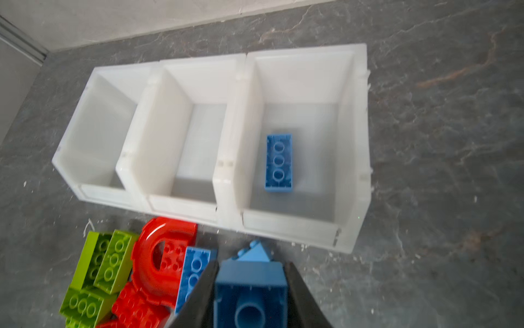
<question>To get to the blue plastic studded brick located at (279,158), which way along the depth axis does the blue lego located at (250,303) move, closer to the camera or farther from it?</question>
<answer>Farther.</answer>
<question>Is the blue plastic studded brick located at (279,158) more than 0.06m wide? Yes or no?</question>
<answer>No.</answer>
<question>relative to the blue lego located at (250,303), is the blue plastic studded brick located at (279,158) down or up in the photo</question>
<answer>Up.</answer>
